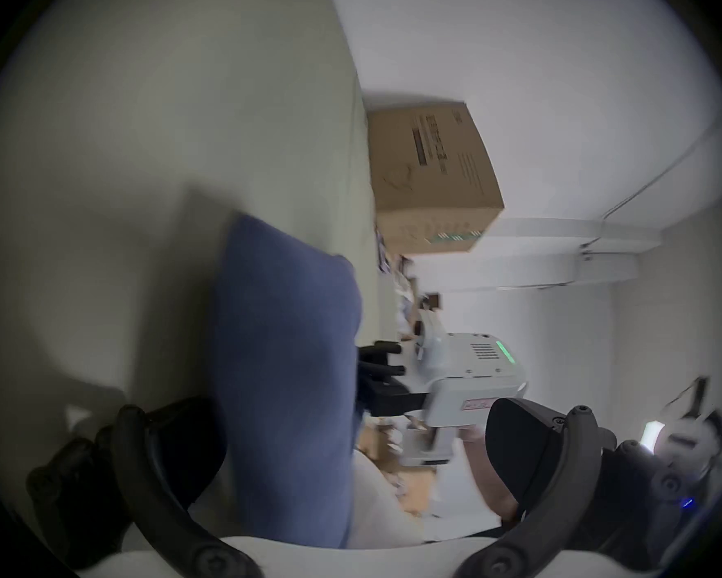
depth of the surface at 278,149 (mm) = 131
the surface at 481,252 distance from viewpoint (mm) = 2720
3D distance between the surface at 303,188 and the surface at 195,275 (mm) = 130
